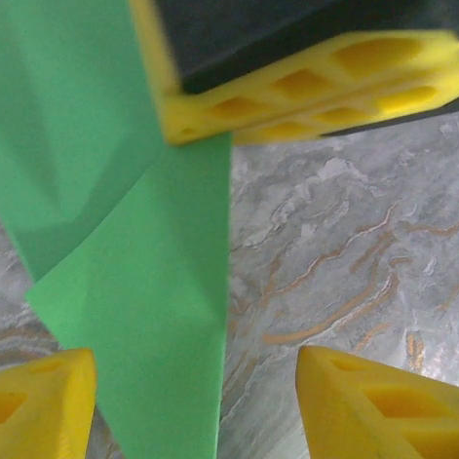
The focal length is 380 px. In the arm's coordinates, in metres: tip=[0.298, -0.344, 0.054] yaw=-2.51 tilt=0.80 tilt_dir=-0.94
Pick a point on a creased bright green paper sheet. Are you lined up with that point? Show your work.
Creased bright green paper sheet: at (44, 95)
Where the gripper would land if lowered straight down: (194, 368)
Gap right in the picture ≈ -0.052 m
Gap up in the picture ≈ 0.088 m
Picture right, in the arm's axes = (cos(yaw), sin(yaw)) = (cos(-2.51), sin(-2.51)) = (-0.807, -0.590)
Picture up, in the arm's axes = (-sin(yaw), cos(yaw)) = (0.590, -0.807)
Move = gap right × picture right + gap up × picture up = -0.052 × (-0.807, -0.590) + 0.088 × (0.590, -0.807) = (0.094, -0.040) m
New position = tip + move = (0.298, -0.344) + (0.094, -0.040) = (0.392, -0.384) m
Length of the move = √(0.094² + (-0.040)²) = 0.102 m
Lined up (within 0.02 m)? 0.102 ≥ 0.02, so no
